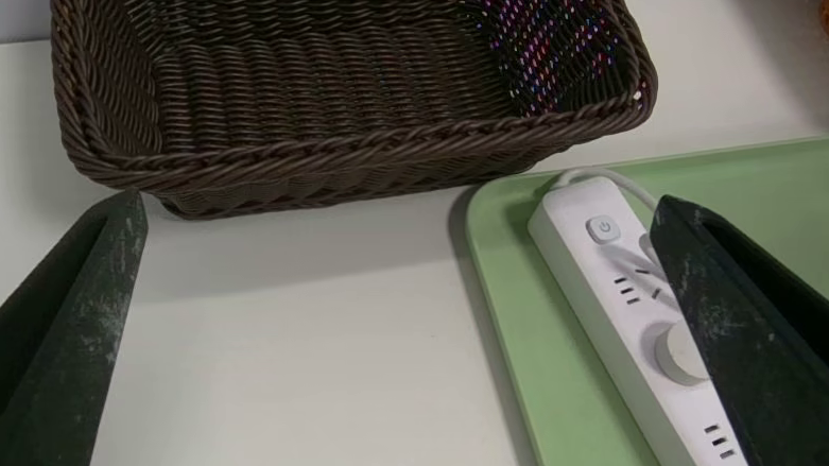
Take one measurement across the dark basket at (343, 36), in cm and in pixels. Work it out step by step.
True size ≈ 29.9 cm
Opposite edges: (55, 66), (623, 5)
Size in the image = √((623 - 55)² + (66 - 5)²) = 571 px
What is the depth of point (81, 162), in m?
0.303
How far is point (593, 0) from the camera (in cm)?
38.3
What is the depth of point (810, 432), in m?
0.081
